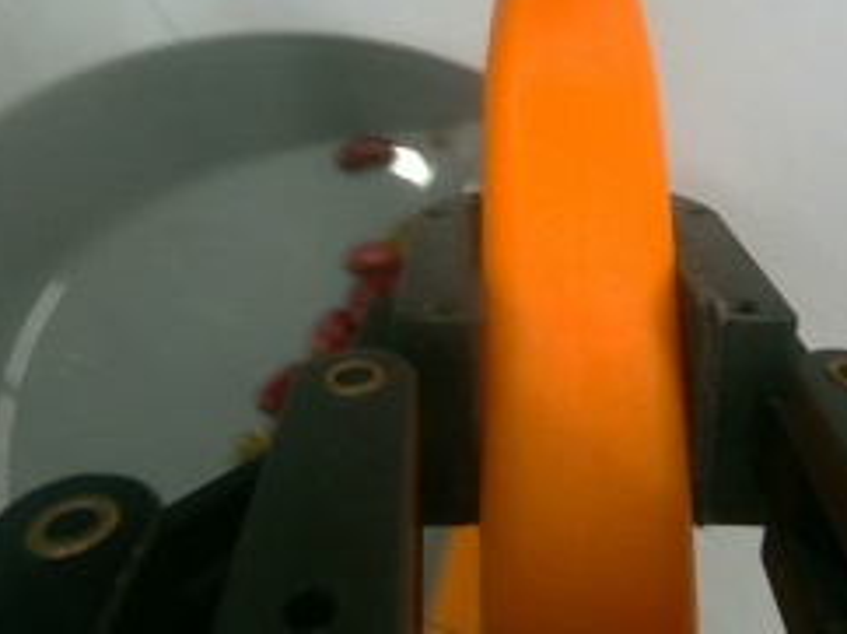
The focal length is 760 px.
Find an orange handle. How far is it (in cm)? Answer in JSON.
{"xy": [589, 537], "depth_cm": 7.5}
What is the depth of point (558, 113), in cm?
9.4
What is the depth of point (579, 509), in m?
0.076
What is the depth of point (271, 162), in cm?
20.7
